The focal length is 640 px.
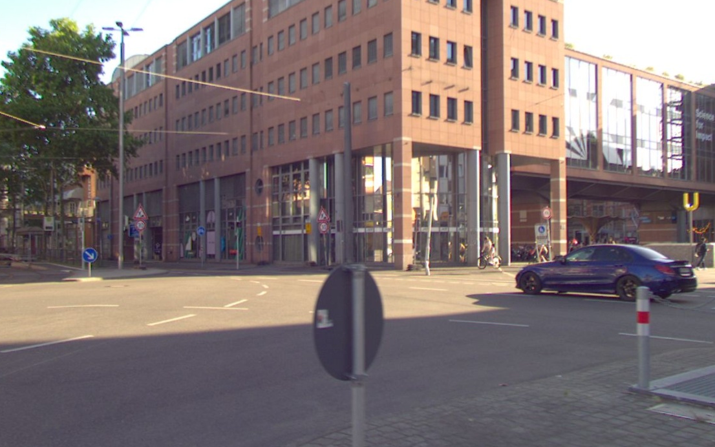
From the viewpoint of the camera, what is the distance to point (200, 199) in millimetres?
54181

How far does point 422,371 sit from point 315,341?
380cm

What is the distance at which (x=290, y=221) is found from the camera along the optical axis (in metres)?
43.7

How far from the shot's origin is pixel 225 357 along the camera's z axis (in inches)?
458

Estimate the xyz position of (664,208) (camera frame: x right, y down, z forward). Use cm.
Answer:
(3254, -144, 7046)

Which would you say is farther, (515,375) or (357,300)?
(357,300)

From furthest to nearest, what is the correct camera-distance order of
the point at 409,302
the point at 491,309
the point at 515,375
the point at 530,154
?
the point at 530,154
the point at 409,302
the point at 491,309
the point at 515,375

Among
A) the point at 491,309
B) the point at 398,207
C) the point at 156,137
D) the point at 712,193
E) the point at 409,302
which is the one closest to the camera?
the point at 491,309

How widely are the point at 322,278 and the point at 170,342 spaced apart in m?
28.3

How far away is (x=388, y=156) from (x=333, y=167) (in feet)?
16.6

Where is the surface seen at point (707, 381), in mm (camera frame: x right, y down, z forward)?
(4502, 1984, 8552)

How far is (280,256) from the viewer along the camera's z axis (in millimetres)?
44570

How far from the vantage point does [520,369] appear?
10.2m

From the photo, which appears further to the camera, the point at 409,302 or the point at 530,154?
the point at 530,154

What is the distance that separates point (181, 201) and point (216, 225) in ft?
23.7

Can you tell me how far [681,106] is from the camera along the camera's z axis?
66.9 metres

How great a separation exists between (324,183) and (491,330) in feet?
93.2

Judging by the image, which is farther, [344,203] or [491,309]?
[344,203]

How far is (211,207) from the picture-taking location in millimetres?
53028

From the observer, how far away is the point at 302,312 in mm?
19802

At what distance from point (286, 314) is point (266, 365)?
832 centimetres

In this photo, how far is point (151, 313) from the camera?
66.7ft

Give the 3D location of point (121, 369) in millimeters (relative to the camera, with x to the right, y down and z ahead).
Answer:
(-3917, 2365, 10466)
